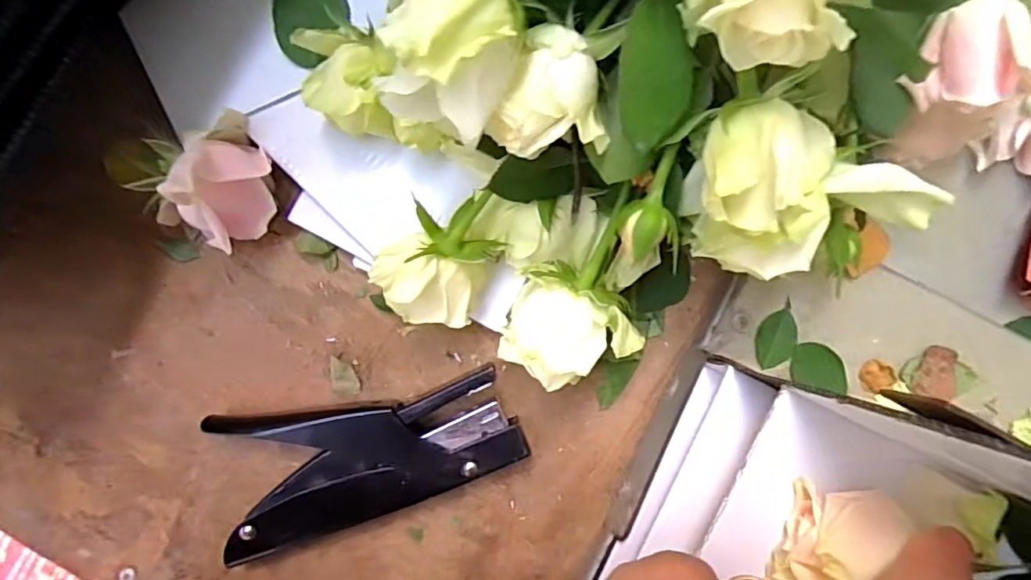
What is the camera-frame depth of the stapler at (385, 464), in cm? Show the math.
Opposite edges: (253, 507), (530, 453)
Real size across the line of sight: about 14.1 cm
Size in pixels = sqrt((530 - 253)^2 + (507 - 453)^2) = 282 px
Focal length: about 580 px
Depth = focal length * real size / size in pixels = 580 * 14.1 / 282 = 29.0 cm
